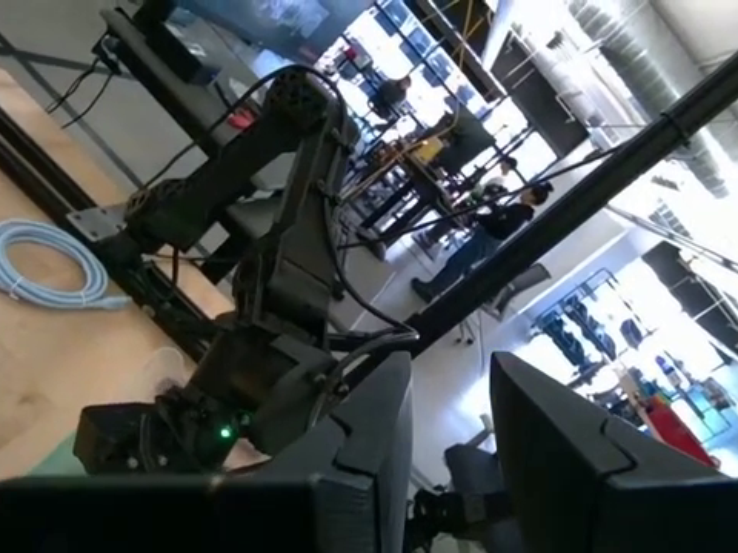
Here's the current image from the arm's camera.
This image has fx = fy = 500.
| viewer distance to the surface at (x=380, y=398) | 3.2 inches |
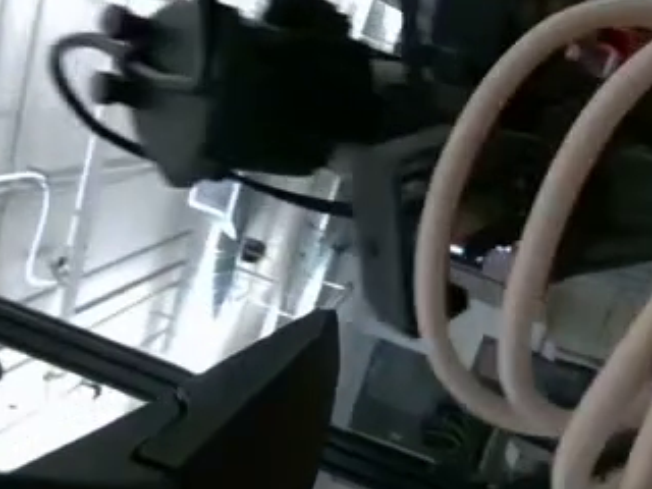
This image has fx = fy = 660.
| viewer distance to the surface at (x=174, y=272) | 175.9 inches |
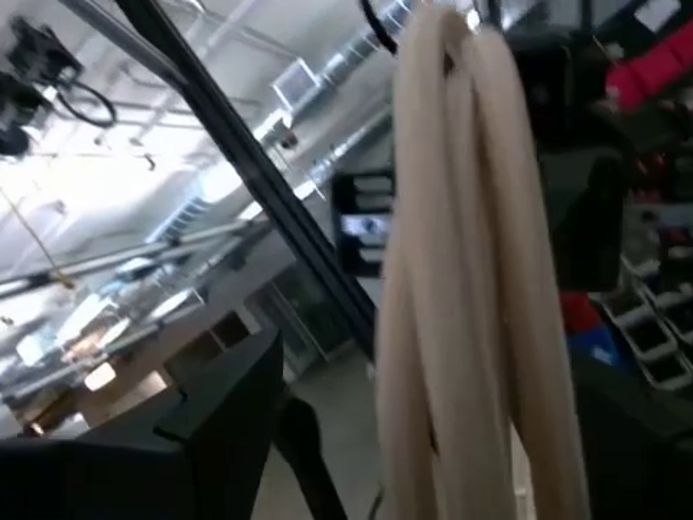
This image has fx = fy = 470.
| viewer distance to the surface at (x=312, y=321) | 185.9 inches |
